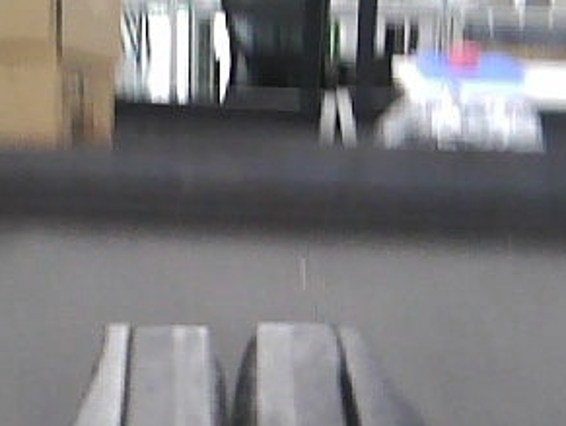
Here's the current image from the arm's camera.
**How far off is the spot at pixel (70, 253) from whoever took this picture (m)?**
That's 0.837m.

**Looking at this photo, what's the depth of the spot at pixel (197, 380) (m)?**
0.100m or so.

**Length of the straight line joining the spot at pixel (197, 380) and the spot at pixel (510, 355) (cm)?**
Roughly 58.2cm.

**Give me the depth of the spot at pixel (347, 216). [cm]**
Looks like 92.8cm.

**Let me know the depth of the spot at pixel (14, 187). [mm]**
That's 944mm.

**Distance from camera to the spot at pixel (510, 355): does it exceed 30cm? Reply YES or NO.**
YES

